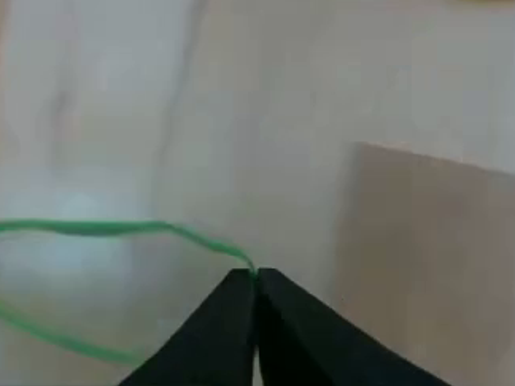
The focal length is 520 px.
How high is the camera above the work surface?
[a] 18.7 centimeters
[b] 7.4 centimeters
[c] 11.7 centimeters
[c]
